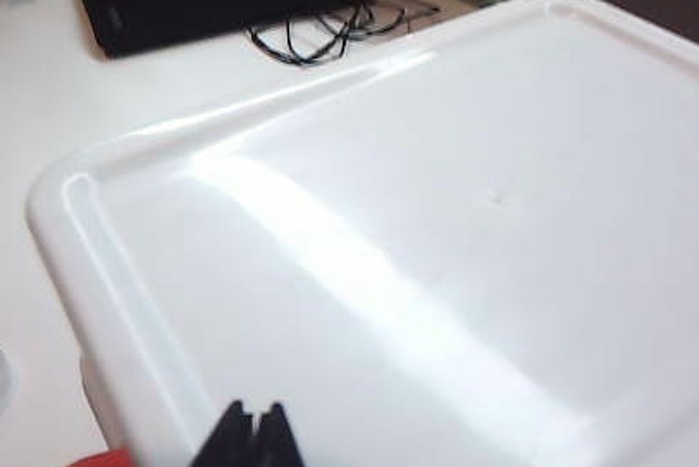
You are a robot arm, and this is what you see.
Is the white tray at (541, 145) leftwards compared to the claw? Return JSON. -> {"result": false}
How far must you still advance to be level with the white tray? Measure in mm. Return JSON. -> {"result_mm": 97}
